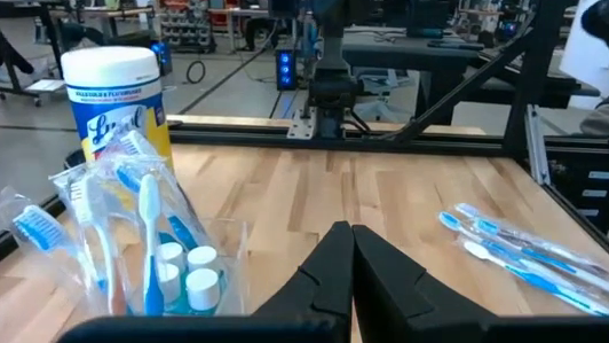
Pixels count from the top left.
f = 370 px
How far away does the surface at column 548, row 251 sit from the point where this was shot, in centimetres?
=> The camera is separated from the surface at column 548, row 251 by 44.2 cm.
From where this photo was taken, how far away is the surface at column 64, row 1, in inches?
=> Looking through the camera, the surface at column 64, row 1 is about 138.1 in away.
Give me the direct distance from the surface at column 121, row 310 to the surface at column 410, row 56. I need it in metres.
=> The surface at column 410, row 56 lies at a distance from the surface at column 121, row 310 of about 0.954 m.
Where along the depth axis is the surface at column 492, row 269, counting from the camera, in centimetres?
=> The surface at column 492, row 269 is at a depth of 42.1 cm.
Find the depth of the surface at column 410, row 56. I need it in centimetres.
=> The z-distance from the camera to the surface at column 410, row 56 is 100.5 cm.
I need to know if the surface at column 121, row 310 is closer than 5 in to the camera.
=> no
